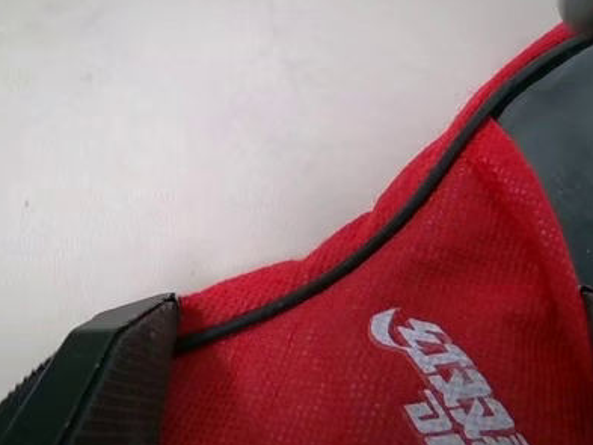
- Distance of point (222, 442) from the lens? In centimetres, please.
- 8.9 cm
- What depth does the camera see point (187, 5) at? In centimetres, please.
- 16.8 cm
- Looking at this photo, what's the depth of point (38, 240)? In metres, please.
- 0.128 m
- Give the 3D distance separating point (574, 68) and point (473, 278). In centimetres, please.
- 5.8 cm
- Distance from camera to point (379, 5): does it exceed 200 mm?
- no
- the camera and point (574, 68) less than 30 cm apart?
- yes
